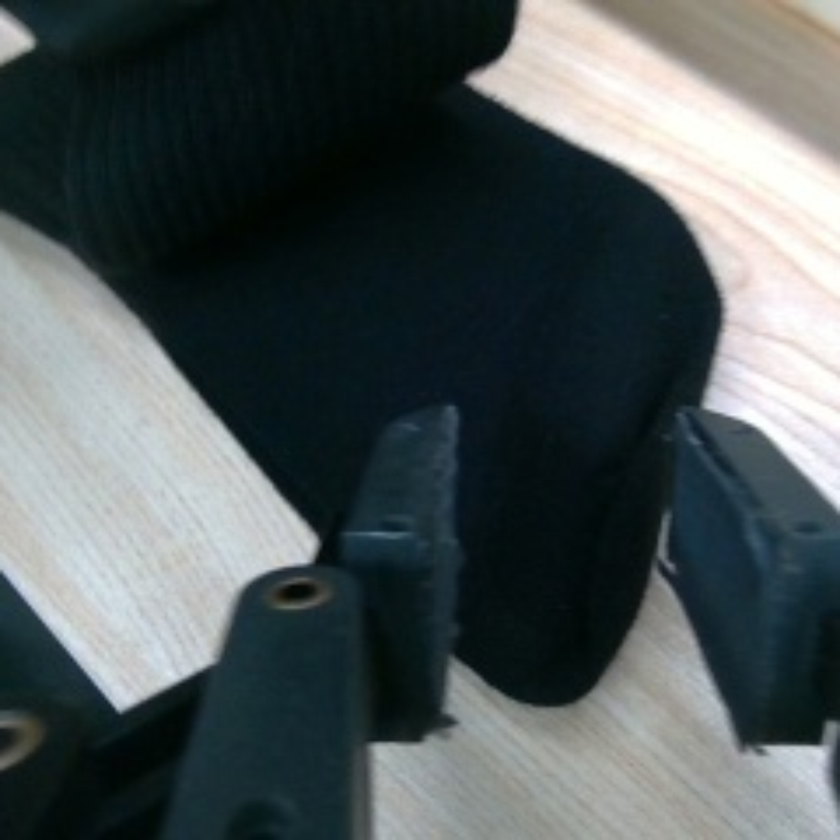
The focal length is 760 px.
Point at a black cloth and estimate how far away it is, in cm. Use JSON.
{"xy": [453, 267], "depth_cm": 13.8}
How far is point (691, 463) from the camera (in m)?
0.088
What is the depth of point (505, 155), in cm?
15.3
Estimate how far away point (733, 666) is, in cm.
7.9
